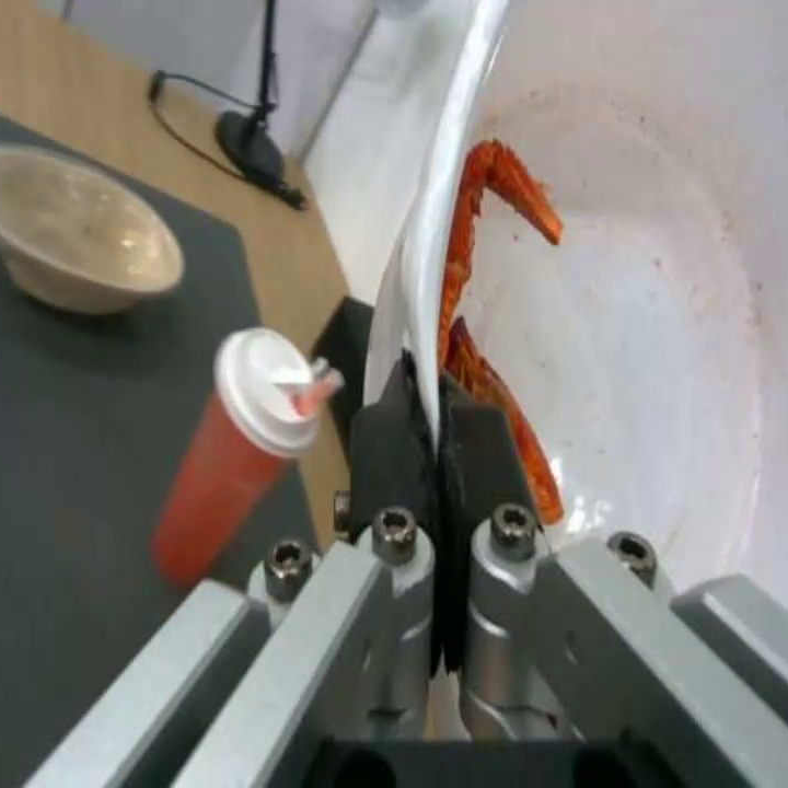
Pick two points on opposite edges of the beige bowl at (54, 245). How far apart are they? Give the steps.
True size ≈ 14.5 cm
Edges: (25, 290), (102, 174)
Size in the image = √((102 - 25)² + (290 - 174)²) = 139 px
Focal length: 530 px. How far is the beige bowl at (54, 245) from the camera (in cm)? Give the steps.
Distance = focal length · true size / size in the image = 530 · 14.5 / 139 = 55.3 cm
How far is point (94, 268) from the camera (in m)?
0.606
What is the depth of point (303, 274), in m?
0.943
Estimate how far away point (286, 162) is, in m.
1.159
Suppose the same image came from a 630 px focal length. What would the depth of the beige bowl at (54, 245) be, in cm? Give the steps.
Distance = focal length · true size / size in the image = 630 · 14.5 / 139 = 65.7 cm
